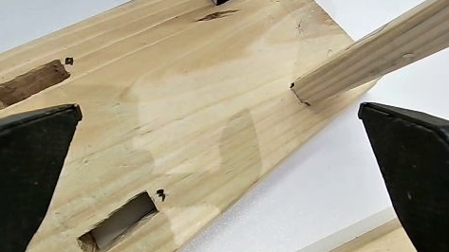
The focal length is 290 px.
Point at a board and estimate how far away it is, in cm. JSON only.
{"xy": [178, 80], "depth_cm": 17.3}
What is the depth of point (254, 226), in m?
0.169
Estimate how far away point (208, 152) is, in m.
0.157
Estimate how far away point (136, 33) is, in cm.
18.3
